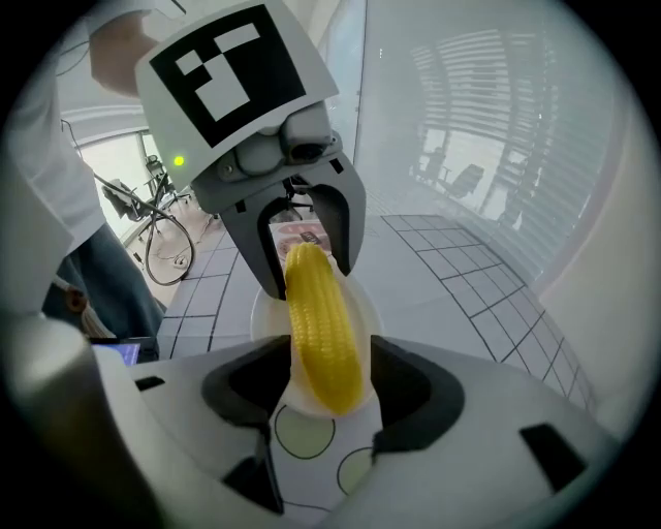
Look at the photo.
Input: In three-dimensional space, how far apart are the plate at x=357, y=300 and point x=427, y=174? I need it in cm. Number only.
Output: 50.0
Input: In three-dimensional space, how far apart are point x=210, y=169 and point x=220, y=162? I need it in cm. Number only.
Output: 1.2
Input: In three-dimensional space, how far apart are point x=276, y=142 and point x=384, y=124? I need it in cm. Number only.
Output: 75.1
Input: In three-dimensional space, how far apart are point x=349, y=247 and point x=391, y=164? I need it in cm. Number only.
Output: 63.9
